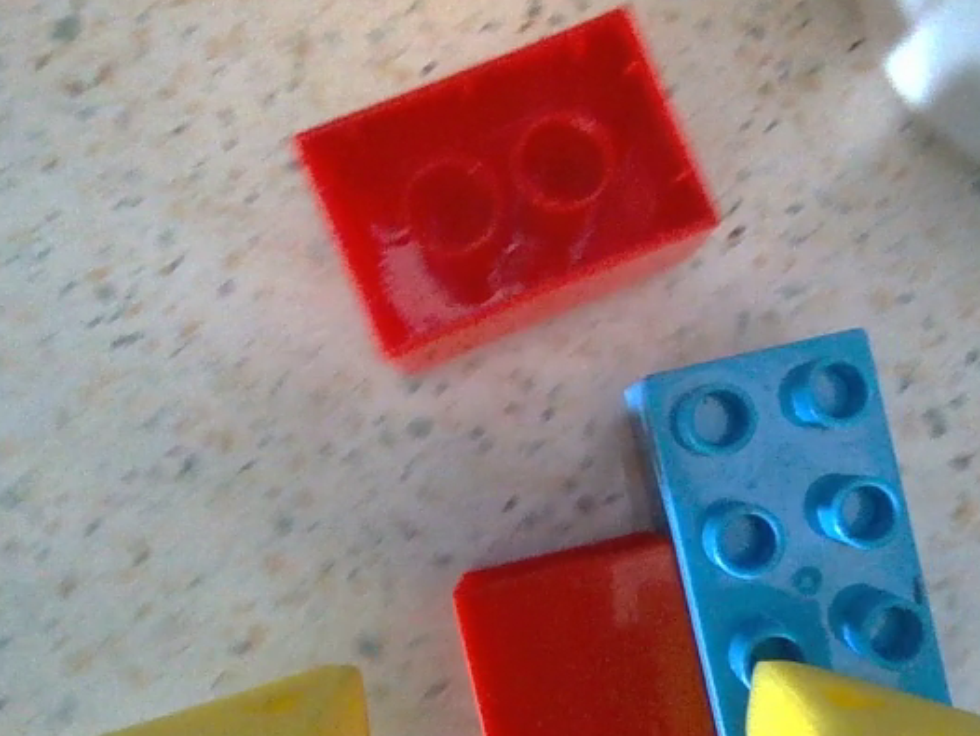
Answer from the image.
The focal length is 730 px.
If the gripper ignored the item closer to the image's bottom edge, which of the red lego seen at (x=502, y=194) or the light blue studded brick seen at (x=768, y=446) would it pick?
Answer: the red lego
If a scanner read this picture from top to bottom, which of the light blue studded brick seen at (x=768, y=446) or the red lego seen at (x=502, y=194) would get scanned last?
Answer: the light blue studded brick
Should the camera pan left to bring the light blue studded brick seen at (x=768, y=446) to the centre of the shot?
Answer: no
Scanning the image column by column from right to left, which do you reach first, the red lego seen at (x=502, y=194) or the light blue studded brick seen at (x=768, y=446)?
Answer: the light blue studded brick
